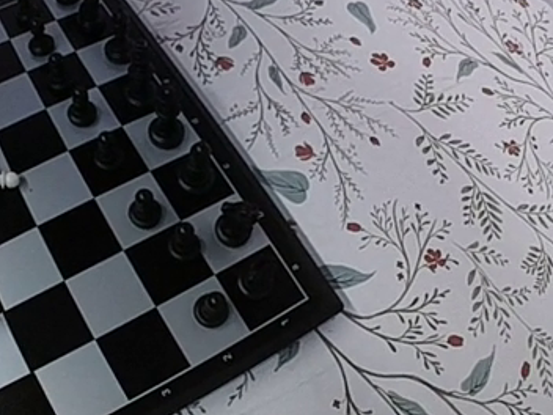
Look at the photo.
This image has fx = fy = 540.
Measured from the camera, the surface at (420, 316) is 11 inches away.
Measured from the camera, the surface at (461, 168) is 13 inches away.
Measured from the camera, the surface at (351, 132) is 13 inches away.
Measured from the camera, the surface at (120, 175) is 10 inches away.
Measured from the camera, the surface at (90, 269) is 9 inches away.
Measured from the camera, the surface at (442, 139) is 13 inches away.
